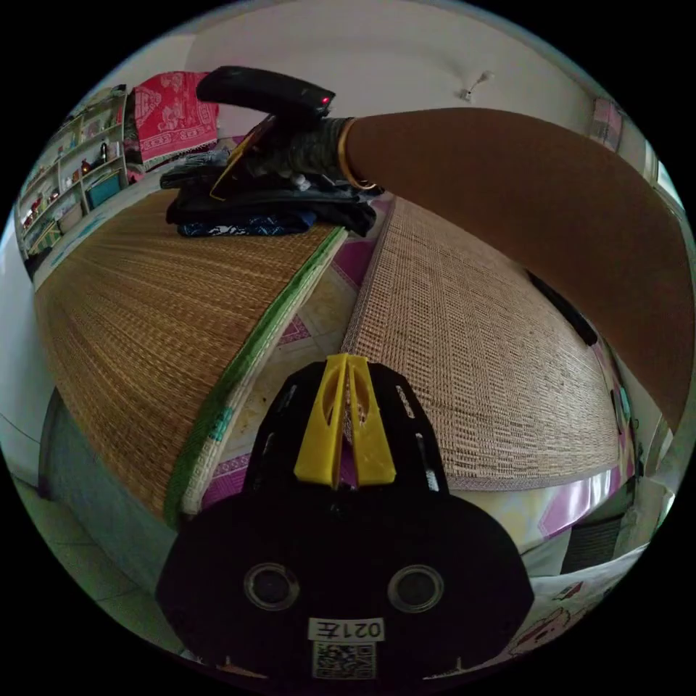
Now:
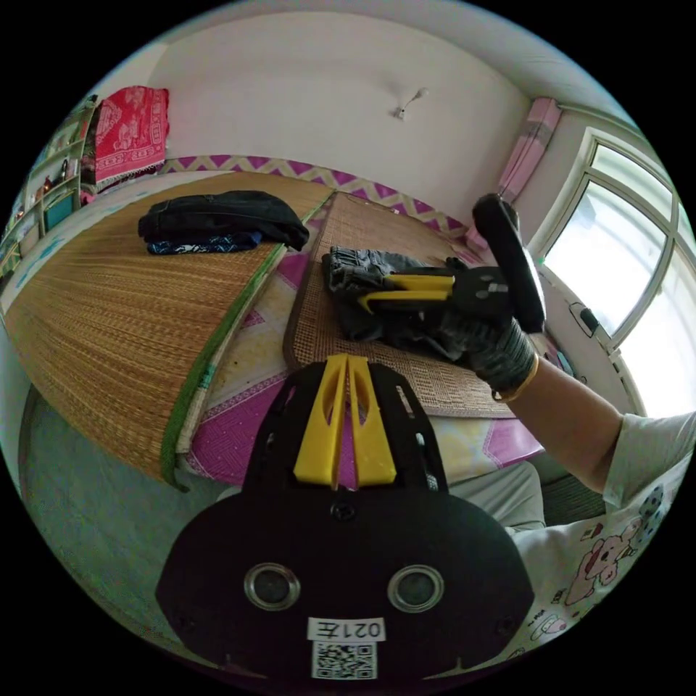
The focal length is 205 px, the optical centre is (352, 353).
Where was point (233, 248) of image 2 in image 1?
[278, 230]
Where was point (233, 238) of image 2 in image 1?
[279, 219]
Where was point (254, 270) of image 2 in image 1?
[303, 260]
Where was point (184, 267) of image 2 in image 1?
[216, 254]
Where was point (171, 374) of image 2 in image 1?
[175, 414]
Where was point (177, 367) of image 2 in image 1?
[183, 405]
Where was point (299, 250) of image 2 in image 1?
[364, 236]
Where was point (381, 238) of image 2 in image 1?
[458, 230]
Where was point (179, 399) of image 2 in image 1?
[183, 452]
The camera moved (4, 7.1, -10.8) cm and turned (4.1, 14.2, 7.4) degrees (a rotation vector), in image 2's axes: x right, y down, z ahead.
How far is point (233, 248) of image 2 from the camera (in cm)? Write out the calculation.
Match in image 1: (278, 230)
Lens distortion: too large to triangulate
Depth by eye: about 42.6 cm
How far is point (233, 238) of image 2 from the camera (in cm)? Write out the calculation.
Match in image 1: (279, 219)
Lens distortion: too large to triangulate
Depth by eye: about 41.6 cm
